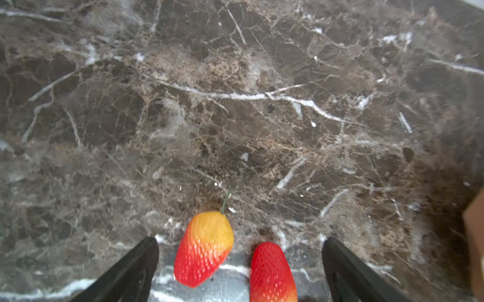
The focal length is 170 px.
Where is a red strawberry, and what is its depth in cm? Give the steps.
Pixel: (273, 285)
Endpoints: (251, 272), (291, 272)
Span in the image = 291 - 251 = 40 px
Actual span ≈ 3.5 cm
Depth = focal length · actual span / span in the image = 170 · 3.5 / 40 = 14.9 cm
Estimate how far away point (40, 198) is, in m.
0.14
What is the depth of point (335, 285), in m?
0.08
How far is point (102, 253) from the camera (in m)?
0.15
